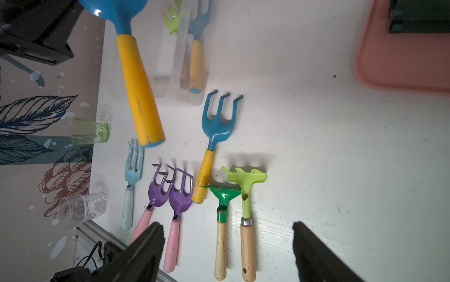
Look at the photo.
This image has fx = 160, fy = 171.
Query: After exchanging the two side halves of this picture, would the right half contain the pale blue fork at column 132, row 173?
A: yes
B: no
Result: A
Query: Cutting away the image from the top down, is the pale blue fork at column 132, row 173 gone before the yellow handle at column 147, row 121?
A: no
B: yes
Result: A
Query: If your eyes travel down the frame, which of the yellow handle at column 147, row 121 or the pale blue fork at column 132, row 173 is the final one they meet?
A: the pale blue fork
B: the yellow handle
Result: A
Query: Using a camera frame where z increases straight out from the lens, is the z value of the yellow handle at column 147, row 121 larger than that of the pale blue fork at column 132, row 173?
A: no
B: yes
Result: A
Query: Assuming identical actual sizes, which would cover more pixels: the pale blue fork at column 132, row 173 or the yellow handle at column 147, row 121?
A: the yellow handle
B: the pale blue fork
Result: A
